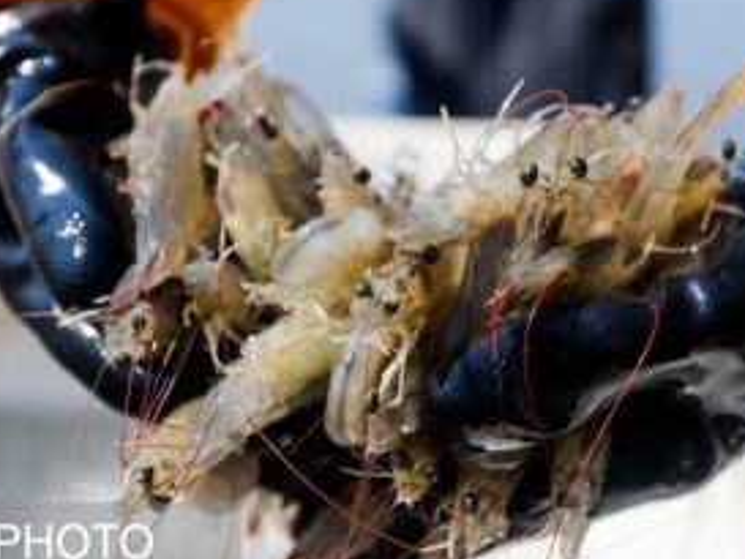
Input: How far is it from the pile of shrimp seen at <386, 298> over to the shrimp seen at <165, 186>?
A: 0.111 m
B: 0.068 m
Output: A
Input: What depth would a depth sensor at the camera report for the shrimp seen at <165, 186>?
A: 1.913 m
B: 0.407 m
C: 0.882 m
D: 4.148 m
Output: C
